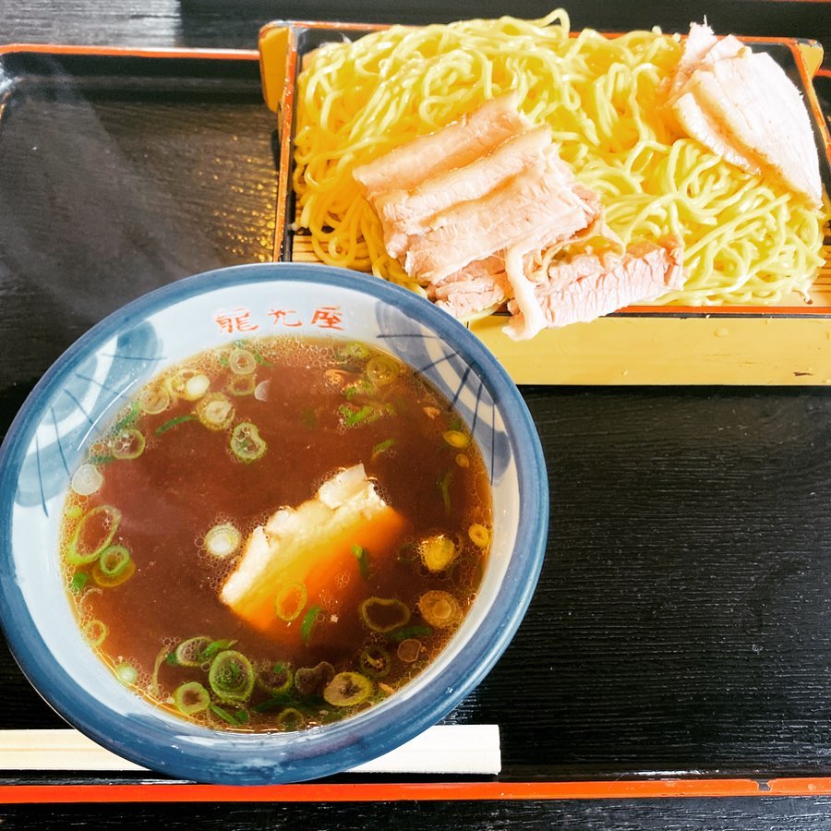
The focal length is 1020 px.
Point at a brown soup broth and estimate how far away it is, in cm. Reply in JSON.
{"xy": [242, 493], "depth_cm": 29.4}
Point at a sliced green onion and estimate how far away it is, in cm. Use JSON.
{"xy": [98, 535], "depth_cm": 28.5}
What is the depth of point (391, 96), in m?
0.378
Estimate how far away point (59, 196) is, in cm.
39.7
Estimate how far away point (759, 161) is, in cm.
36.8
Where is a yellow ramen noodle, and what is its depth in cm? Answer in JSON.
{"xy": [585, 127], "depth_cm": 37.5}
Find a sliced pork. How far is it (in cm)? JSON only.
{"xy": [502, 221], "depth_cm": 33.7}
